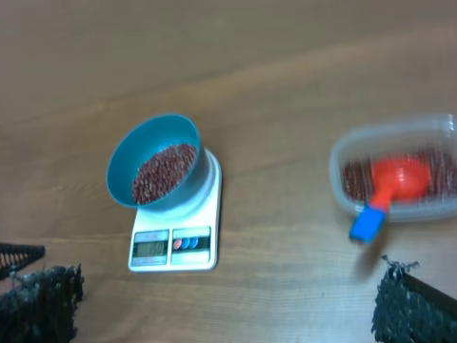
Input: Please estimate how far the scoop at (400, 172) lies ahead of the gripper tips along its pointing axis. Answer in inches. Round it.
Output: 11 inches.
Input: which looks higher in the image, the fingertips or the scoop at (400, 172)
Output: The scoop at (400, 172).
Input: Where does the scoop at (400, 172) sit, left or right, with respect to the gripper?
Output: Right.
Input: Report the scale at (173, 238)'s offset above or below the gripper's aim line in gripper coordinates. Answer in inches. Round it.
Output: Down by 9 inches.
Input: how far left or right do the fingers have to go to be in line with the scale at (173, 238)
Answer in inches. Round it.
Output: Left by 4 inches.
